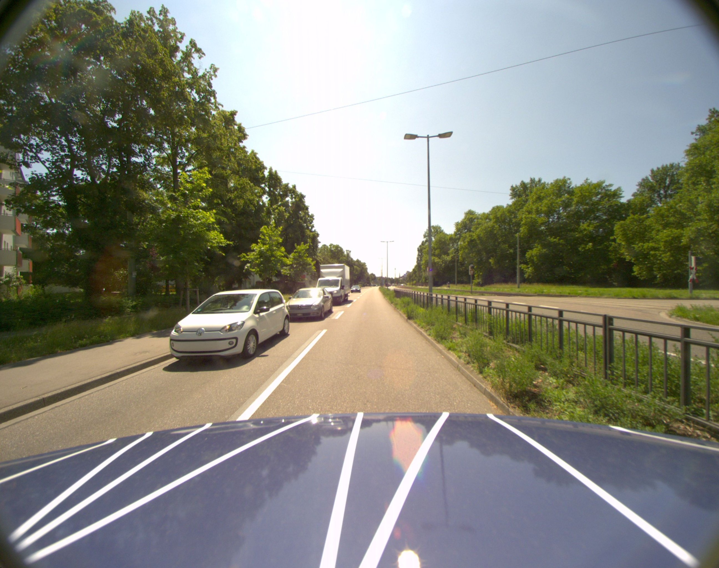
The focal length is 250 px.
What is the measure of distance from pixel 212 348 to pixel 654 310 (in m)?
19.7

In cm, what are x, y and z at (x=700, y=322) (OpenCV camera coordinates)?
(1206, 125, 897)

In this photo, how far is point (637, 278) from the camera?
4503cm

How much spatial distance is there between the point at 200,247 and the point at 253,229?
1382 cm

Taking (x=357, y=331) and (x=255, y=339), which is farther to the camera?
(x=357, y=331)

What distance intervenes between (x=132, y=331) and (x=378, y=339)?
7.39 m

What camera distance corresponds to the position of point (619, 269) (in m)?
51.4

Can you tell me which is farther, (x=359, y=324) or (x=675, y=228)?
(x=675, y=228)

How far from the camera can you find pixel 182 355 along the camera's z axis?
4856mm

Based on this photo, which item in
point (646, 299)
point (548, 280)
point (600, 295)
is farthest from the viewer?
point (548, 280)

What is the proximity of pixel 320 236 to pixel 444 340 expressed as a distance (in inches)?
1557

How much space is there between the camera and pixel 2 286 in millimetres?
18962

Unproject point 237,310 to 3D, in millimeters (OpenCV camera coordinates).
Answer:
(-3424, 653, 7011)

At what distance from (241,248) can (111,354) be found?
67.3 ft

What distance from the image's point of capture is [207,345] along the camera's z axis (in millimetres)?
4887

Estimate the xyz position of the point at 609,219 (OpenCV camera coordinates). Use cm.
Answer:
(5326, -1449, 5417)

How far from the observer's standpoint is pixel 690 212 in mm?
35216

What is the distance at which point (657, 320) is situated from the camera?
1047 centimetres

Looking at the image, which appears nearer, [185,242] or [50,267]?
[185,242]

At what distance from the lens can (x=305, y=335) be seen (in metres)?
8.54

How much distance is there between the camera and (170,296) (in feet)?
50.2

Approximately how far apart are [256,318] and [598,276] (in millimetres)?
61672

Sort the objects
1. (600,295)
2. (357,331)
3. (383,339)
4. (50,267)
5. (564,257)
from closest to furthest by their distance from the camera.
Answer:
(383,339), (357,331), (600,295), (50,267), (564,257)
